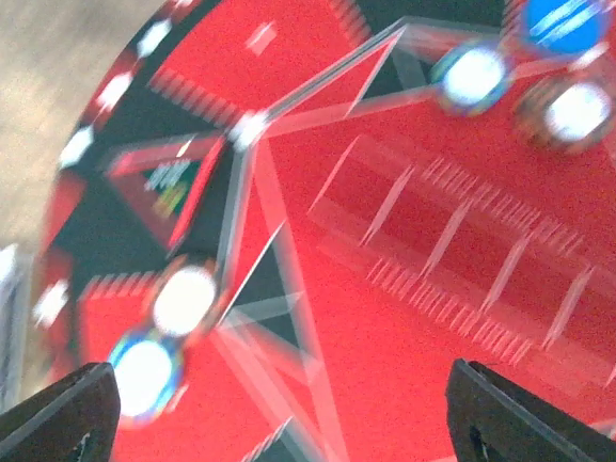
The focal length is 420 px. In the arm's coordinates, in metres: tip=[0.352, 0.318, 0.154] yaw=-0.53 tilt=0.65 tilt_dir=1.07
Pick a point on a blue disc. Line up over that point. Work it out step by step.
Blue disc: at (566, 17)
Spot straight below the gripper: (287, 353)
Offset right in the picture ≈ 0.171 m
Offset up in the picture ≈ 0.200 m
Picture right, in the arm's axes = (cos(yaw), sin(yaw)) = (cos(-0.53), sin(-0.53)) = (0.863, -0.506)
Picture up, in the arm's axes = (-sin(yaw), cos(yaw)) = (0.506, 0.863)
Move = offset right * picture right + offset up * picture up = 0.171 * (0.863, -0.506) + 0.200 * (0.506, 0.863) = (0.249, 0.086) m
Target = tip + move = (0.352, 0.318) + (0.249, 0.086) = (0.601, 0.404) m
Distance to move = sqrt(0.249^2 + 0.086^2) = 0.263 m
Lined up before moving (within 0.02 m)? 0.263 >= 0.02, so no
